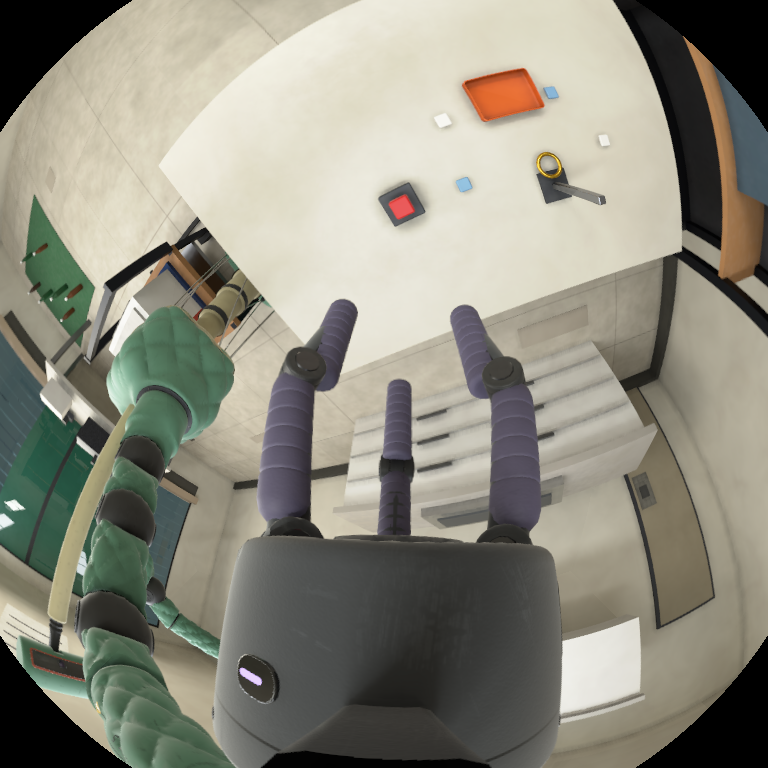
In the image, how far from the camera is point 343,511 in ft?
5.934

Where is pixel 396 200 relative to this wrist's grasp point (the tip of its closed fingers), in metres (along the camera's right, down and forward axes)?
(0.020, -0.410, 0.414)

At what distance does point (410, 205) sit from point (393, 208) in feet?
0.133

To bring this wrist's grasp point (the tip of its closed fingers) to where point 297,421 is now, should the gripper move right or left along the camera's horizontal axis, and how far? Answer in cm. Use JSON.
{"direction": "left", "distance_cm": 3.2}

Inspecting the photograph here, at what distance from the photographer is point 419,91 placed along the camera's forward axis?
0.387m

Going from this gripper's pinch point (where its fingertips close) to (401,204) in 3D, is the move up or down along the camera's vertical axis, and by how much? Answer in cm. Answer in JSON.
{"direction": "up", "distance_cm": 40.2}

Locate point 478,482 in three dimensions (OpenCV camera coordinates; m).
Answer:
(0.566, 0.590, 1.522)

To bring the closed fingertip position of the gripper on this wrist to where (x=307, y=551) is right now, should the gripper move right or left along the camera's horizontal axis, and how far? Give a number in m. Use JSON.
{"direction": "left", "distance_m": 0.020}

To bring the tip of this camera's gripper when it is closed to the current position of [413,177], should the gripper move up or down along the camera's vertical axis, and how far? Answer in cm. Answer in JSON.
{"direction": "up", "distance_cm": 50.7}

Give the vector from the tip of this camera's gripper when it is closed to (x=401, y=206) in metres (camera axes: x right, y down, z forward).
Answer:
(0.032, -0.399, 0.423)

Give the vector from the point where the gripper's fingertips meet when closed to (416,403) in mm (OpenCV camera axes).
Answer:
(255, 172, 2102)

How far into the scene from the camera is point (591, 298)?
1.443m

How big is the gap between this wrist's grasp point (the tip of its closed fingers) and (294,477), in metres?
0.083

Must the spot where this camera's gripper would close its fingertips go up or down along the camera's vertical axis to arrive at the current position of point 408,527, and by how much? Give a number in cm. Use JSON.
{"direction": "down", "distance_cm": 7.2}

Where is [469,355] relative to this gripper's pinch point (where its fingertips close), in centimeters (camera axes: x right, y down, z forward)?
(2.2, 0.4, -3.3)

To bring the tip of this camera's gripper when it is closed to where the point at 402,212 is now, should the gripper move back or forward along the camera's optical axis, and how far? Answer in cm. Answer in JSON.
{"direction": "forward", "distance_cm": 43.3}

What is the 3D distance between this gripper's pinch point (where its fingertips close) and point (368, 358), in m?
0.879

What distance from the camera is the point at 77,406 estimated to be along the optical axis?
1.636 metres

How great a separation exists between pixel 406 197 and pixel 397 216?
0.053 m

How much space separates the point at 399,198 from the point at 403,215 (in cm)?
4.4
